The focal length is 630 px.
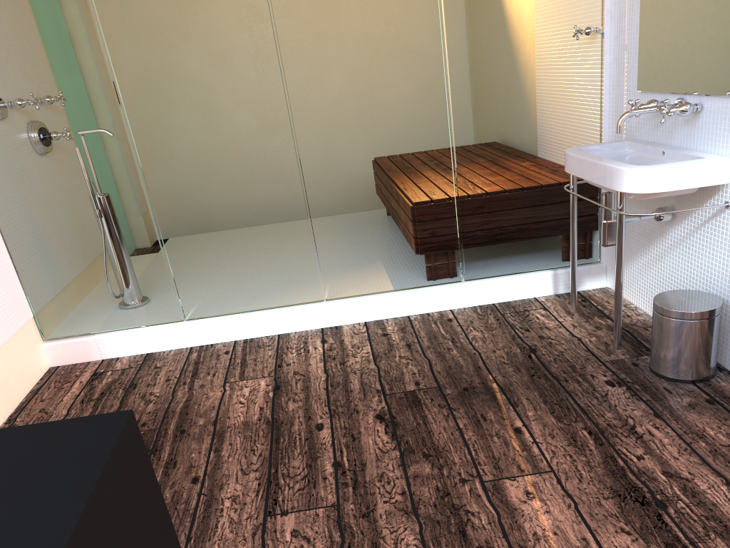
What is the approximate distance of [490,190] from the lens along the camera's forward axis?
2.92 m

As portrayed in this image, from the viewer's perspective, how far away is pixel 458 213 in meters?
2.99

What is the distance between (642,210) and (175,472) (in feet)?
6.97

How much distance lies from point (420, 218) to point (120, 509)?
91.6 inches

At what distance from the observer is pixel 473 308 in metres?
3.09

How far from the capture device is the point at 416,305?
3.09 meters

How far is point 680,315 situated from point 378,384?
1.11 metres

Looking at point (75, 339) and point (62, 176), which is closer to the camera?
point (62, 176)

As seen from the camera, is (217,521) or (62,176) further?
(62,176)

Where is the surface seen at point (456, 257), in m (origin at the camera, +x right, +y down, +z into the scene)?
(0.44, -0.20, 3.03)

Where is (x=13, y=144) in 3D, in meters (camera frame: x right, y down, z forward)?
(-1.47, -0.65, 2.65)

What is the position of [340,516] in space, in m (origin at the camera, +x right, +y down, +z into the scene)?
(-0.07, 0.62, 1.80)

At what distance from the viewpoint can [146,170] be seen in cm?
274

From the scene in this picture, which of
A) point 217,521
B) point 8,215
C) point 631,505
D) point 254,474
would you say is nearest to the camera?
point 631,505

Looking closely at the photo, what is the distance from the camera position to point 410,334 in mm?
2894

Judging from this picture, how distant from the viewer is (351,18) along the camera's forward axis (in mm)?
2610

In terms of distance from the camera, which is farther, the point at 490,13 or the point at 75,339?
the point at 75,339

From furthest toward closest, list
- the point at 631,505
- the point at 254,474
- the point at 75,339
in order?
the point at 75,339 > the point at 254,474 > the point at 631,505

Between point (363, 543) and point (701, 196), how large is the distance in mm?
1673

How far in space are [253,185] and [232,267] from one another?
0.40m

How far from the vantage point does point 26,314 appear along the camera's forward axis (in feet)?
9.45

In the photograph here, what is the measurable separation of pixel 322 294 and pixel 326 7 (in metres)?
1.26

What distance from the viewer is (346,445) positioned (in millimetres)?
2121
